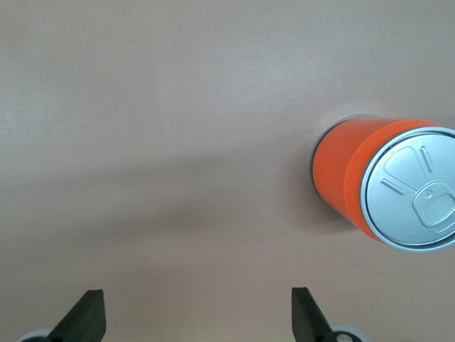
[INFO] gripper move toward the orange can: right 24cm; up 3cm; forward 24cm
